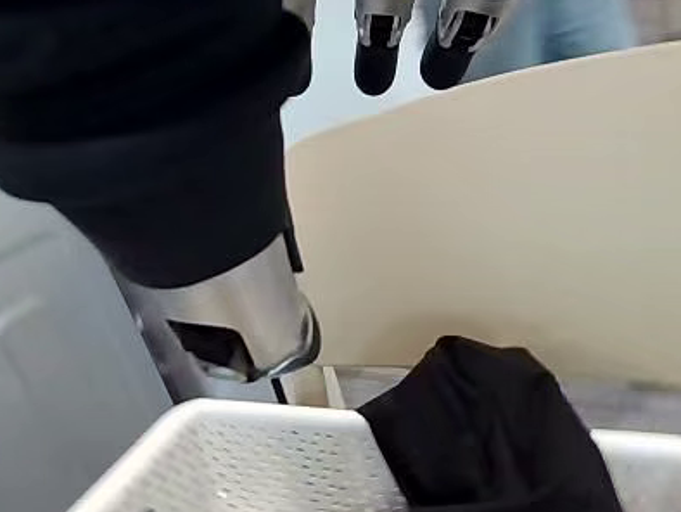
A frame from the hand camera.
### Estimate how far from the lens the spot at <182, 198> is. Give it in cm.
7.0 cm.

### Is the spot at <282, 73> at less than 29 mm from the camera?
No.

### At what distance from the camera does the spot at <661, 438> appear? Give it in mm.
322 mm.

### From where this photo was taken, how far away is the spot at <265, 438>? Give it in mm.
409 mm.

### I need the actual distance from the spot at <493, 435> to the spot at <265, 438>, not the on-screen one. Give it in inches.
6.8 in.

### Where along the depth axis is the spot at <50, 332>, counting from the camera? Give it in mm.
455 mm.

